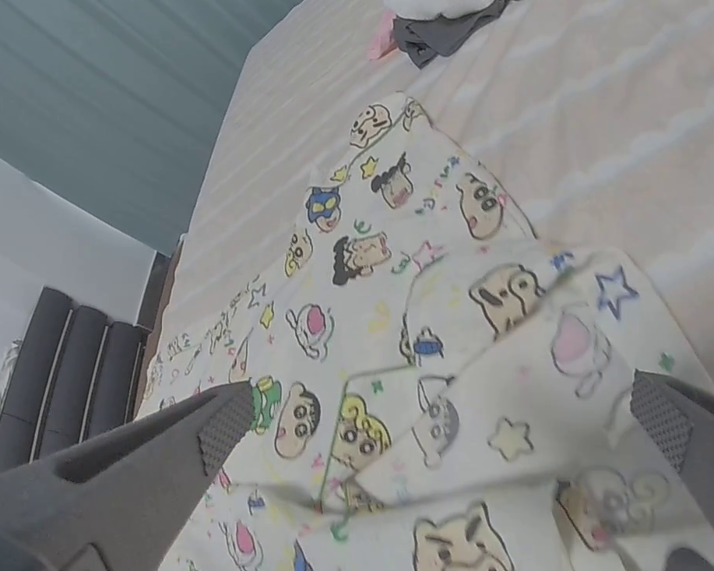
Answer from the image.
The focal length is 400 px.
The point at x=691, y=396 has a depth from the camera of 2.8 inches.
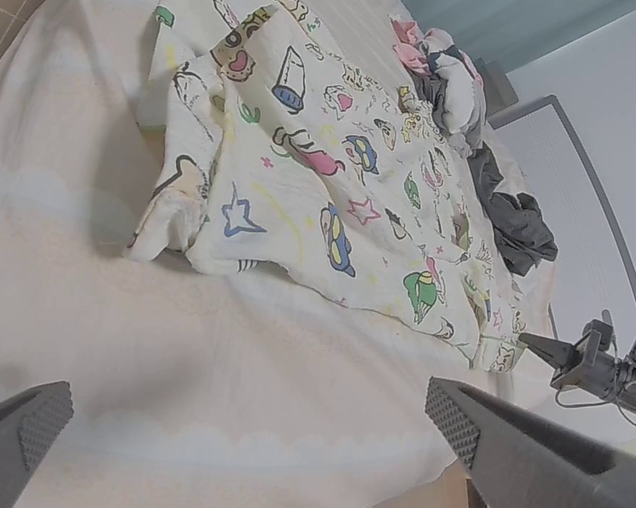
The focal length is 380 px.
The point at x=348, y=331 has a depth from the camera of 9.0 inches.
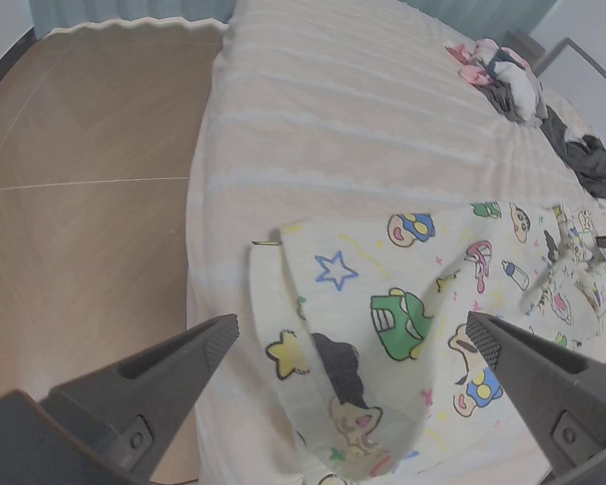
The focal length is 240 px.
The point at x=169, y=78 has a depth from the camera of 30.2 inches.
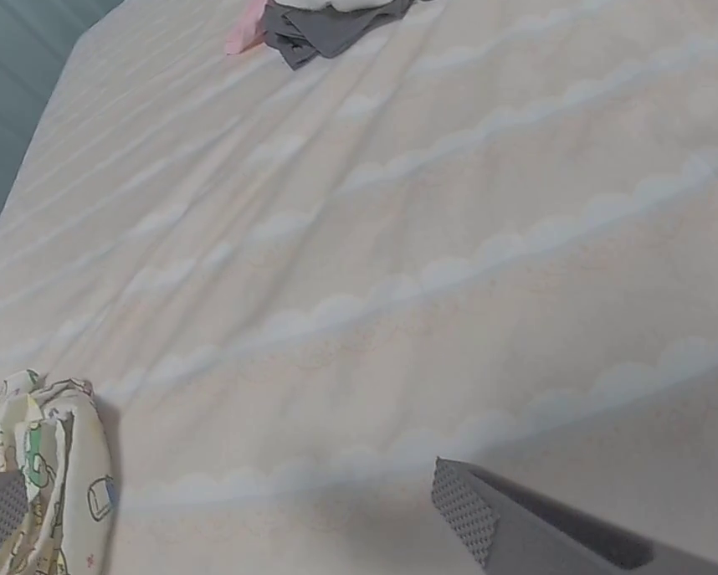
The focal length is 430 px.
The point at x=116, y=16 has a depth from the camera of 33.1 inches.
